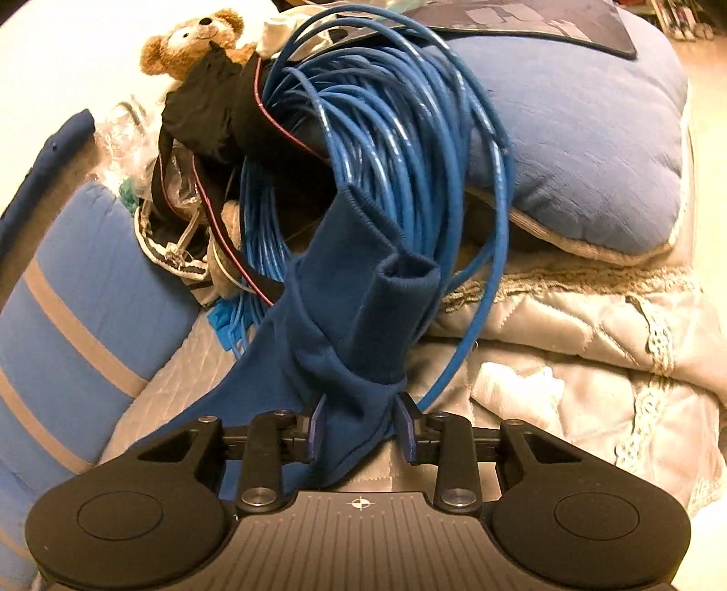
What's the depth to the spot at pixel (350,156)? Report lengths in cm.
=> Roughly 15.5 centimetres.
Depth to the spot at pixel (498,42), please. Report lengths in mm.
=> Roughly 135 millimetres.
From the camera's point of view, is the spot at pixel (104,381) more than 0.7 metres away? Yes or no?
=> No.
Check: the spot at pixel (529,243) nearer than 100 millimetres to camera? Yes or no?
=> No.
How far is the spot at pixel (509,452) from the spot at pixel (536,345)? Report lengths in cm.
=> Roughly 8.4 centimetres.
